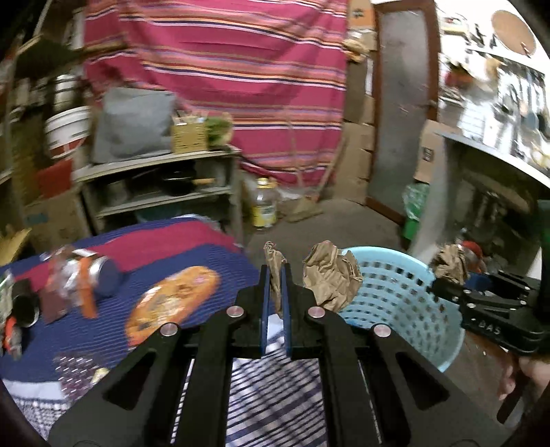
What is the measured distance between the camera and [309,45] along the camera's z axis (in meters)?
1.136

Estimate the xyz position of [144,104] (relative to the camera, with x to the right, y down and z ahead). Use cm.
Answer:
(-57.1, -50.2, 70.1)

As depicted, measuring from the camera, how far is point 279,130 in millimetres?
1391

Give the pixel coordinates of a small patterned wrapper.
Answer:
(74, 371)

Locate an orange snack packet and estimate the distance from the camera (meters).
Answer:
[172,303], 0.219 meters

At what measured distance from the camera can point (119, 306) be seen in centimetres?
21.4

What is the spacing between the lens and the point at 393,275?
336 millimetres

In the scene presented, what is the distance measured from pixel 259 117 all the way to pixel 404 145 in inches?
41.64

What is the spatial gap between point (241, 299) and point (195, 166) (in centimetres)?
101.7

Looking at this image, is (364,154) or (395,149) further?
(364,154)

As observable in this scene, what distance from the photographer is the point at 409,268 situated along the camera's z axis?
12.38 inches

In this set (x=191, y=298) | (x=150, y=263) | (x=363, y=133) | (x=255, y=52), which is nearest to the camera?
(x=191, y=298)

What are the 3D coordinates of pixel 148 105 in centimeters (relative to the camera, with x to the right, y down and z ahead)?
(-55.1, -49.6, 71.0)

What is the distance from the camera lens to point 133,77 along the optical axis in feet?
2.520

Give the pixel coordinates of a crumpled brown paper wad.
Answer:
(332, 275)

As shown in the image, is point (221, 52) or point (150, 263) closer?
point (150, 263)

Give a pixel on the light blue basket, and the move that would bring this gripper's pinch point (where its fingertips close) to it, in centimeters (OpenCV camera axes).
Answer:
(395, 285), offset (22.5, 9.0, 20.5)

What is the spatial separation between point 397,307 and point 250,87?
1340 millimetres

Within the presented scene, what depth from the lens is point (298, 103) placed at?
1367 millimetres

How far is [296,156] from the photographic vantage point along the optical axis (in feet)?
4.918

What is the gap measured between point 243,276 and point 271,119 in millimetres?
1296
